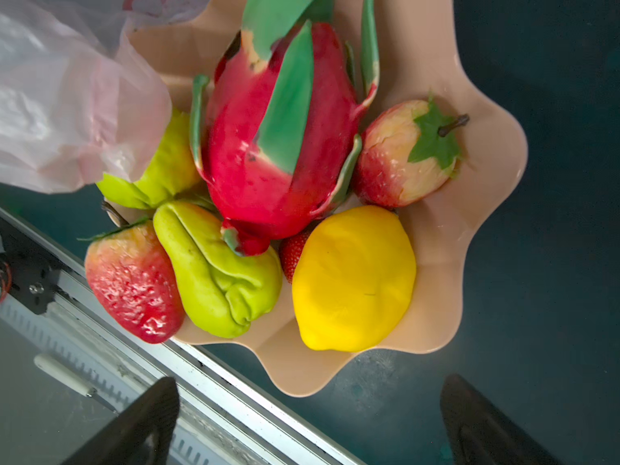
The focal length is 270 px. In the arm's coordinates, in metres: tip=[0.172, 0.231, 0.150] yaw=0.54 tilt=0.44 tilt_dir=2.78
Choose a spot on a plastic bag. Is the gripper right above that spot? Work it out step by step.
Plastic bag: pixel (40, 105)
Where the gripper would land: (331, 322)
Offset right in the image ≈ -0.078 m
Offset up in the image ≈ 0.089 m
Image right, in the arm's axes = (cos(yaw), sin(yaw)) = (cos(0.54), sin(0.54)) = (0.858, 0.514)
Image up, in the arm's axes = (-sin(yaw), cos(yaw)) = (-0.514, 0.858)
Move = offset right · image right + offset up · image up = -0.078 · (0.858, 0.514) + 0.089 · (-0.514, 0.858) = (-0.113, 0.036) m
New position = tip + move = (0.172, 0.231) + (-0.113, 0.036) = (0.059, 0.267) m
Length of the move = √((-0.113)² + 0.036²) = 0.119 m
Lined up (within 0.02 m)? 0.119 ≥ 0.02, so no
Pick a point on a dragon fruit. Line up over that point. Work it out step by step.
Dragon fruit: pixel (276, 158)
Where the gripper would land: (331, 322)
Offset right in the image ≈ -0.026 m
Offset up in the image ≈ 0.081 m
Image right, in the arm's axes = (cos(yaw), sin(yaw)) = (cos(0.54), sin(0.54)) = (0.858, 0.514)
Image up, in the arm's axes = (-sin(yaw), cos(yaw)) = (-0.514, 0.858)
Move = offset right · image right + offset up · image up = -0.026 · (0.858, 0.514) + 0.081 · (-0.514, 0.858) = (-0.064, 0.056) m
New position = tip + move = (0.172, 0.231) + (-0.064, 0.056) = (0.108, 0.287) m
Length of the move = √((-0.064)² + 0.056²) = 0.085 m
Lined up already (within 0.02 m)? 0.085 ≥ 0.02, so no
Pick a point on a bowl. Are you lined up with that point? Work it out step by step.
Bowl: pixel (422, 70)
Where the gripper would land: (331, 322)
Offset right in the image ≈ 0.044 m
Offset up in the image ≈ 0.132 m
Image right, in the arm's axes = (cos(yaw), sin(yaw)) = (cos(0.54), sin(0.54)) = (0.858, 0.514)
Image up, in the arm's axes = (-sin(yaw), cos(yaw)) = (-0.514, 0.858)
Move = offset right · image right + offset up · image up = 0.044 · (0.858, 0.514) + 0.132 · (-0.514, 0.858) = (-0.030, 0.136) m
New position = tip + move = (0.172, 0.231) + (-0.030, 0.136) = (0.142, 0.367) m
Length of the move = √((-0.030)² + 0.136²) = 0.139 m
Lined up (within 0.02 m)? 0.139 ≥ 0.02, so no
